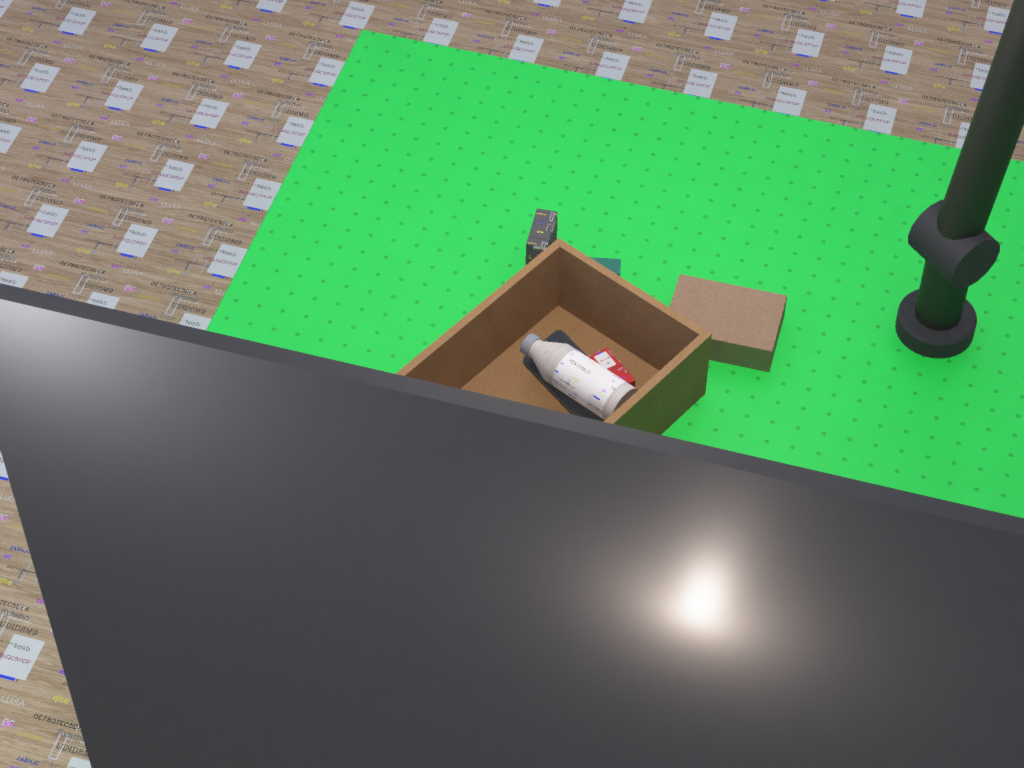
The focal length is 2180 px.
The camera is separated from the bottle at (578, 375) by 2.80m.
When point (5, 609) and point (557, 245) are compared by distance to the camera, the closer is point (557, 245).
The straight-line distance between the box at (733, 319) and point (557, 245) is 0.26m.
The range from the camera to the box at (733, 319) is 2.93m.
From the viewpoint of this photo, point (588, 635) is 2.36m away.
